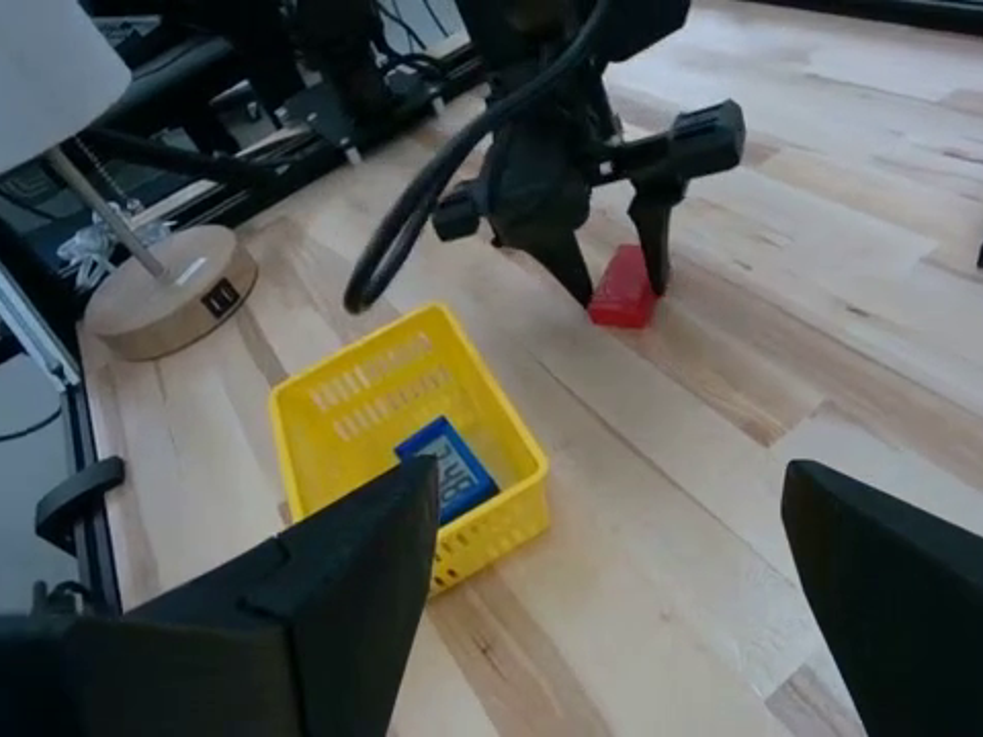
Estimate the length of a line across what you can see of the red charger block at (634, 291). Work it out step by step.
Real size ≈ 3.6 cm
Opposite edges: (602, 278), (655, 300)
Apparent size = sqrt((655 - 602)^2 + (300 - 278)^2) = 57 px
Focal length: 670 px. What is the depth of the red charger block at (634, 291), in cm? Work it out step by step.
Distance = focal length * real size / apparent size = 670 * 3.6 / 57 = 42.3 cm
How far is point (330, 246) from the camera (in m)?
0.588
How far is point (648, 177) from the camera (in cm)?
35.2
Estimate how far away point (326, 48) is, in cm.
64.3
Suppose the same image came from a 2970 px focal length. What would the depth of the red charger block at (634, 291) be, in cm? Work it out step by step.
Distance = focal length * real size / apparent size = 2970 * 3.6 / 57 = 187.6 cm
